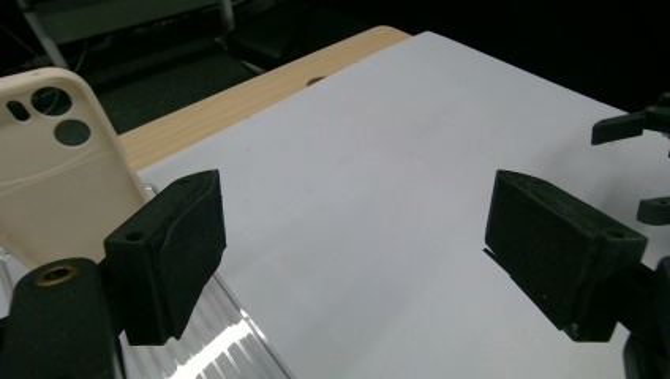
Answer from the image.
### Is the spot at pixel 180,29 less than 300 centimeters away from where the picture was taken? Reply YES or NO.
YES

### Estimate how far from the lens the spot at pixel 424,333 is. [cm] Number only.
26.5

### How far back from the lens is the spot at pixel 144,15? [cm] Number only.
145.4

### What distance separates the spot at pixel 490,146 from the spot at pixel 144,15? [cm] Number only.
160.1

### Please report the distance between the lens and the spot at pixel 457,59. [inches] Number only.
21.8

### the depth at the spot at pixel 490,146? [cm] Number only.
41.7

